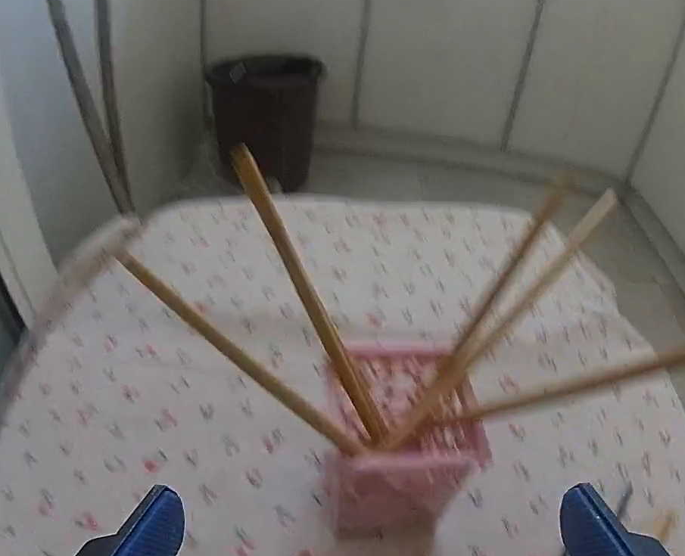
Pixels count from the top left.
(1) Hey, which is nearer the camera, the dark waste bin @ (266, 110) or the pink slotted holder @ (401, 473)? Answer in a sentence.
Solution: The pink slotted holder is in front.
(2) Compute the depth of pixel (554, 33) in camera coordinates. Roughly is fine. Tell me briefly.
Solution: Approximately 96 centimetres.
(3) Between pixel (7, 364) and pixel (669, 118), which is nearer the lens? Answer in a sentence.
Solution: I'd say pixel (7, 364).
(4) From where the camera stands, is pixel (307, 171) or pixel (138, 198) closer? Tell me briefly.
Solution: pixel (138, 198)
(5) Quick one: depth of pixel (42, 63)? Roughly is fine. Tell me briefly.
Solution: 47 centimetres or so.
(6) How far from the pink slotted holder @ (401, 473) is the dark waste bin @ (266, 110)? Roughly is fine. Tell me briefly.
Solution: approx 84 centimetres
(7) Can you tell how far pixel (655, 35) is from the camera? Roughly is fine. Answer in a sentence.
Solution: It's roughly 90 centimetres from the lens.
